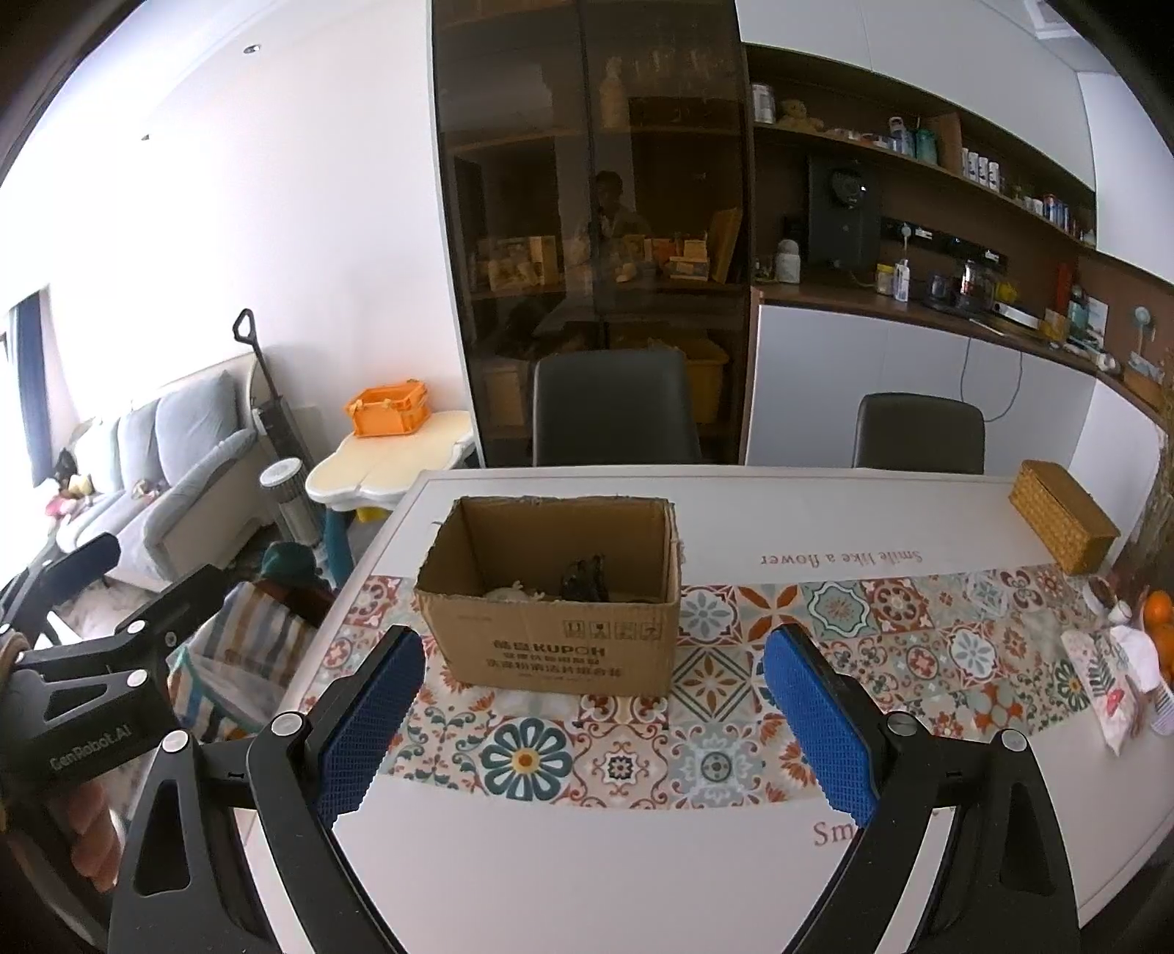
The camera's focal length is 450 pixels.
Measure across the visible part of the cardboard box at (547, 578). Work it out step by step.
Actual size ≈ 20.3 cm
Endpoints: (545, 691), (550, 498)
Apparent size = √((550 - 545)² + (691 - 498)²) = 193 px
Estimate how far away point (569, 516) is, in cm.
48.6
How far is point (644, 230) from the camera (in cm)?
120.6
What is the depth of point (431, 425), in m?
1.64
